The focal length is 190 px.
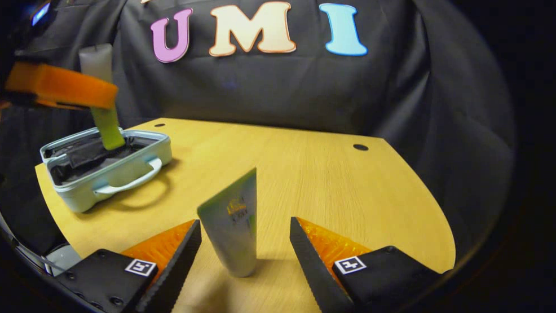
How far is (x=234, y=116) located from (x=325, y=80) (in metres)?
0.421

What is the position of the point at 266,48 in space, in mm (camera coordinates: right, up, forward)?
(-27, 479, 594)

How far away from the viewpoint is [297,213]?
30.1 centimetres

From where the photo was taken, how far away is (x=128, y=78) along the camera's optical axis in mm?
671

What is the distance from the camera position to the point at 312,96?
0.676 meters

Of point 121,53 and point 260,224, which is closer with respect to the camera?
point 260,224

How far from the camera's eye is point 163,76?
66.9 cm

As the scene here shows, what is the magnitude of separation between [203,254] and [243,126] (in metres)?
0.615

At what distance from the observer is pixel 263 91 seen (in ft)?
2.243

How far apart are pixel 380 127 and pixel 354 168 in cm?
39.1

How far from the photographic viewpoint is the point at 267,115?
2.405 feet

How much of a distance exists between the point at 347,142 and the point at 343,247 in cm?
58.4

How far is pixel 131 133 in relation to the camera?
428 millimetres

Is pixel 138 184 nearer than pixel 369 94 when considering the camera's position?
Yes

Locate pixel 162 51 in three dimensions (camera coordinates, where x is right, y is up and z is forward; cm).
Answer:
(-54.3, 58.5, 59.9)

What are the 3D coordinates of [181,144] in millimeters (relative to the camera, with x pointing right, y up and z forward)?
(-315, 41, 533)

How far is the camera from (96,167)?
1.017ft

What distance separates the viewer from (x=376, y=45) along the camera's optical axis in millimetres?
529

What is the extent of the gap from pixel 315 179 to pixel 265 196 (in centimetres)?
13.3

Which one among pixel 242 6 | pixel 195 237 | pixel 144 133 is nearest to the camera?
pixel 195 237

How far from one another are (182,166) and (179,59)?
61.4 cm

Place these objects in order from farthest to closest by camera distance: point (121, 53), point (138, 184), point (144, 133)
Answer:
point (121, 53) > point (144, 133) > point (138, 184)

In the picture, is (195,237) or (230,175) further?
(230,175)
